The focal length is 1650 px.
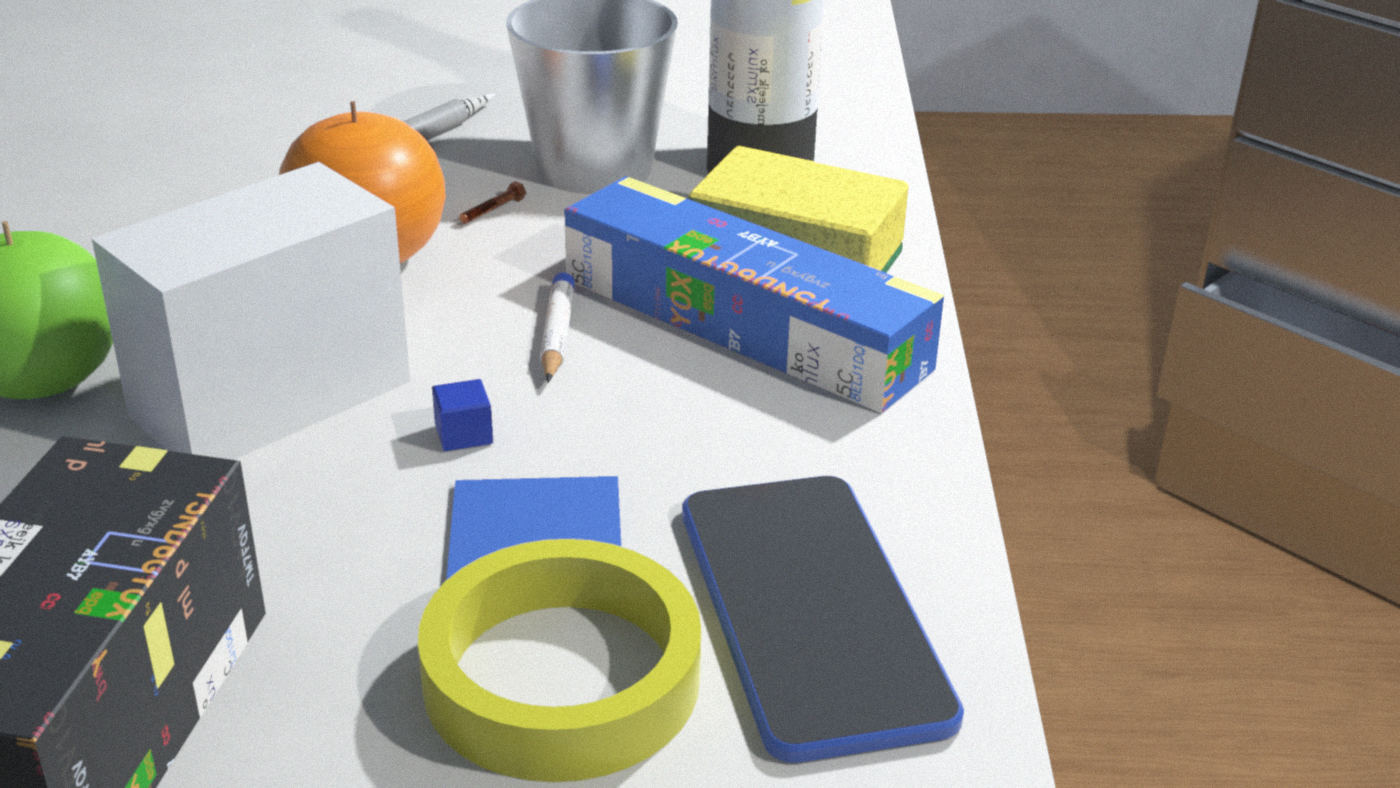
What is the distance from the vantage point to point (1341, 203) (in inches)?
65.41

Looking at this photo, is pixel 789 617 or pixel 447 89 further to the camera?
pixel 447 89

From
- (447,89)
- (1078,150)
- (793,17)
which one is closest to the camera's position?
(793,17)

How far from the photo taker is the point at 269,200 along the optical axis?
0.690 meters

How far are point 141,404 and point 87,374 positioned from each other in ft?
0.125

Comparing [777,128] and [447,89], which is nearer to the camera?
[777,128]

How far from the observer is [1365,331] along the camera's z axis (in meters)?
1.813

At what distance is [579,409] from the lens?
0.720 metres

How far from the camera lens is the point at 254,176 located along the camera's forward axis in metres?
0.901

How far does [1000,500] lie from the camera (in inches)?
76.87

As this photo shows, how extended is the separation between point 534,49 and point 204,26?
1.130ft

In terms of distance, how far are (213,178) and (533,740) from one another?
0.482 meters

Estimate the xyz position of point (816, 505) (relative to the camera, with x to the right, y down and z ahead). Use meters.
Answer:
(0.046, 0.044, 0.652)

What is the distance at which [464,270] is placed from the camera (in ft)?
2.688

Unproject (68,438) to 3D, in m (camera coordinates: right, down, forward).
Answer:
(-0.219, 0.015, 0.573)

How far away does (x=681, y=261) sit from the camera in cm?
75.6

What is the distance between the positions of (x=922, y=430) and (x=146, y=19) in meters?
0.650
